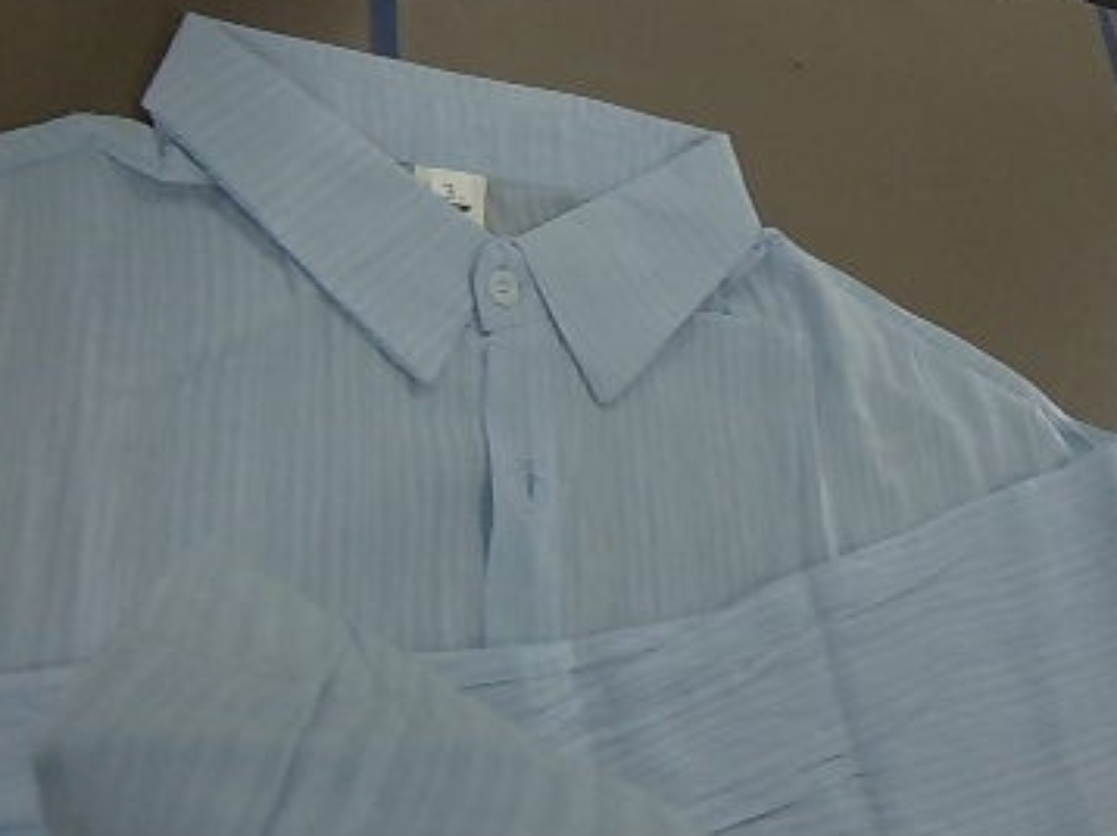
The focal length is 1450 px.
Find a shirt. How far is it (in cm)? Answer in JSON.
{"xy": [39, 363], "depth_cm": 39.0}
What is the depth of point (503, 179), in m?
0.501
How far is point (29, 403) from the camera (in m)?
0.385
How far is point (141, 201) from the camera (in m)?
0.425
